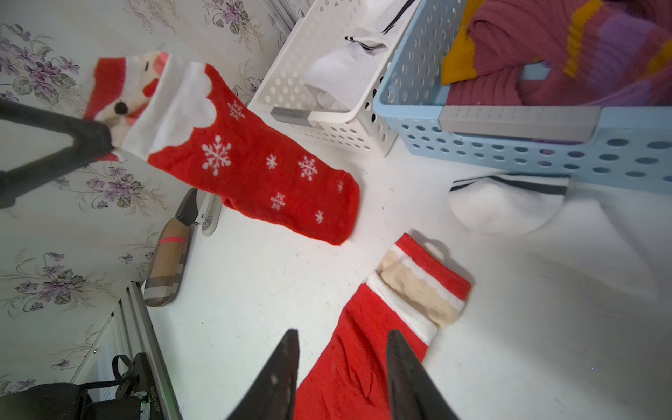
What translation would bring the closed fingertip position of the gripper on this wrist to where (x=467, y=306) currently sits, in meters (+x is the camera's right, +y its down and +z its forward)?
(0.101, 0.021, 0.091)

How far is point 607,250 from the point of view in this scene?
0.485 ft

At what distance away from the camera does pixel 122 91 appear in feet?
0.486

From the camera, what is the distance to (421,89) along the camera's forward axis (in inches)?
9.82

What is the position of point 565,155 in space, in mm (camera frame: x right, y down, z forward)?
(151, -33, 157)

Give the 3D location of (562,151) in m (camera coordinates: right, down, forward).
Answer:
(0.148, -0.035, 0.154)

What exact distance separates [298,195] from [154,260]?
1.237 ft

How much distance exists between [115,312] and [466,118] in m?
0.758

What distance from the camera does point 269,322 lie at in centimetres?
28.7

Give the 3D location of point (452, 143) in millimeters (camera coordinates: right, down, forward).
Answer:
(99, -53, 204)

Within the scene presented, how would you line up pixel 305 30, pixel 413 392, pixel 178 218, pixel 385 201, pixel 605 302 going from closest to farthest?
pixel 413 392, pixel 605 302, pixel 385 201, pixel 305 30, pixel 178 218

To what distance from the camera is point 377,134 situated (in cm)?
25.5

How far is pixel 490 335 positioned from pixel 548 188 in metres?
0.107

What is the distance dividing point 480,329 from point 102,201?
0.674 m

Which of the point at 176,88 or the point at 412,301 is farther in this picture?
the point at 412,301

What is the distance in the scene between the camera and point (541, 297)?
0.165 meters

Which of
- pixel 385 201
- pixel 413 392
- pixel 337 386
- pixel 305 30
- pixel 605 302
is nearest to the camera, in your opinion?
pixel 413 392

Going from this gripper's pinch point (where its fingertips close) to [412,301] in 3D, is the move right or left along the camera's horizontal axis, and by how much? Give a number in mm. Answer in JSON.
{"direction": "right", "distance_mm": 63}

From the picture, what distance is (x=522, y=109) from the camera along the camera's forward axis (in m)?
0.137

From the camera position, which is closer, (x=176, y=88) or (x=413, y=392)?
(x=413, y=392)

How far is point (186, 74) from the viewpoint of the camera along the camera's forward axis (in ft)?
0.511

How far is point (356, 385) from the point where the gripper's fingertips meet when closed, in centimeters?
13.9

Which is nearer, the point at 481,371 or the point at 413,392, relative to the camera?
the point at 413,392

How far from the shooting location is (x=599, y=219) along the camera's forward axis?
151 millimetres

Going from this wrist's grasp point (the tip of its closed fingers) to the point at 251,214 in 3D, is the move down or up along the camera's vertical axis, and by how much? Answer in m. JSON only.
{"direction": "up", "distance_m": 0.046}

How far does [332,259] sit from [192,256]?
32.0 centimetres

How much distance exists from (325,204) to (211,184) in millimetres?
107
